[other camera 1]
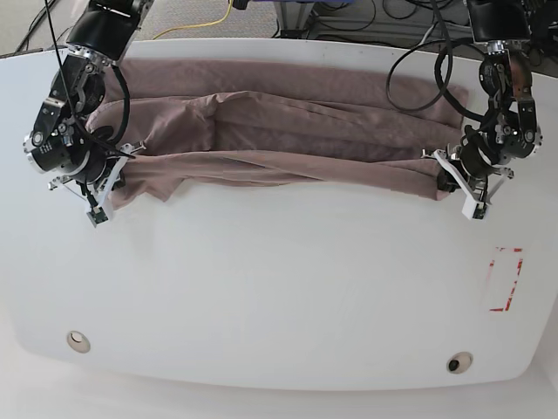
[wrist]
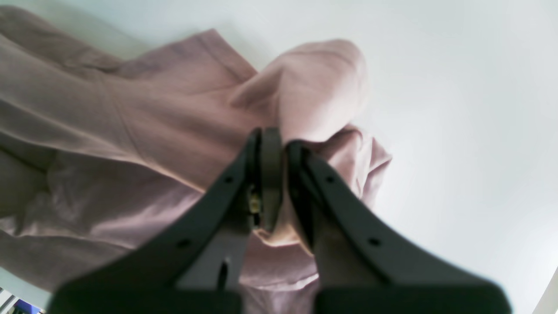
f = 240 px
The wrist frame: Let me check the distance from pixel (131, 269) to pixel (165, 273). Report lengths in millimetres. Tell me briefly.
Just about 7 mm.
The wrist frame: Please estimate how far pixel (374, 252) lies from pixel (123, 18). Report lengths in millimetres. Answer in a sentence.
That's roughly 261 mm.
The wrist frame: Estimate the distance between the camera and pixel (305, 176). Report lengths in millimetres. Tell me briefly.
About 90 mm.
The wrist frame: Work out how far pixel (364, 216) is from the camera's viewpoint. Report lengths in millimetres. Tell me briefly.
67 mm, roughly.
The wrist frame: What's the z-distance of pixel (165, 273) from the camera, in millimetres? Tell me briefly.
Depth: 50 mm.
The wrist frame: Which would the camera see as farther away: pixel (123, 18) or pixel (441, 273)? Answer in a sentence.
Pixel (123, 18) is the farther one.
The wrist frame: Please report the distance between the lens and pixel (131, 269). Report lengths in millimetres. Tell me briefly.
50 mm or so.
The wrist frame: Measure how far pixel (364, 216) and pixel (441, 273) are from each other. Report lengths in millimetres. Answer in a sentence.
That's roughly 21 mm.
